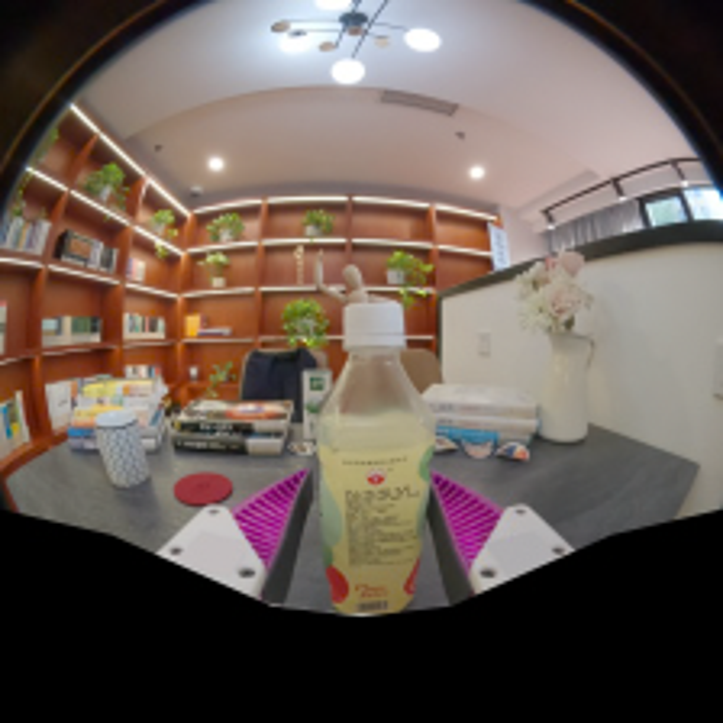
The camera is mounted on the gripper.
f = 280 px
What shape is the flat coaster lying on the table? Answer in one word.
Round

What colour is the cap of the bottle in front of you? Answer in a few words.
It is white.

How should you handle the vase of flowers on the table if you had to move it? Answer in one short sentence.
Grip the vase's body gently and keep it upright, without touching the flowers.

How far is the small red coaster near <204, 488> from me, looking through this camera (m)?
0.3

